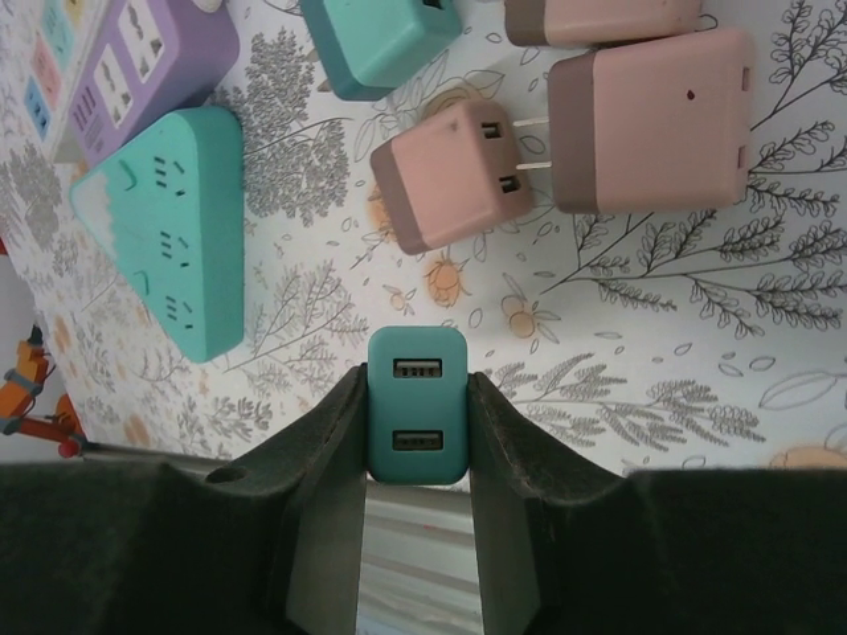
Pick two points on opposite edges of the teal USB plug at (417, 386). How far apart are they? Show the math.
Physical size ≈ 4.0 cm
Edges: (417, 327), (417, 484)
Size in pixels = 484 - 327 = 157 px
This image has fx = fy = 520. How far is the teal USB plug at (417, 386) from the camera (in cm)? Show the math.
Distance = focal length · physical size / size in pixels = 520 · 4.0 / 157 = 13.2 cm
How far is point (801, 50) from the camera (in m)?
0.124
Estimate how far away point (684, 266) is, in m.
0.155
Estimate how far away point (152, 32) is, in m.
0.243
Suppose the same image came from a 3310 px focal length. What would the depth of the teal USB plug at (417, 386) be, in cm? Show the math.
Distance = focal length · physical size / size in pixels = 3310 · 4.0 / 157 = 84.3 cm
